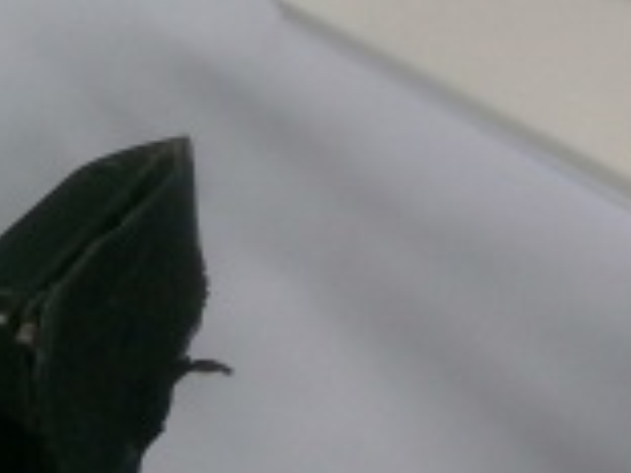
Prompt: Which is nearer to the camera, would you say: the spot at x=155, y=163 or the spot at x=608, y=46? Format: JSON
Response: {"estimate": "spot at x=155, y=163"}

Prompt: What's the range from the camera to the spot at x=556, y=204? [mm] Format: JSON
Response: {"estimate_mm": 274}

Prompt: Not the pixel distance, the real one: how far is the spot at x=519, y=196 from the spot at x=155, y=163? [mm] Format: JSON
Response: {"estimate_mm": 209}

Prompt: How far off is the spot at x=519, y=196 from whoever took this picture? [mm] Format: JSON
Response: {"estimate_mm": 281}

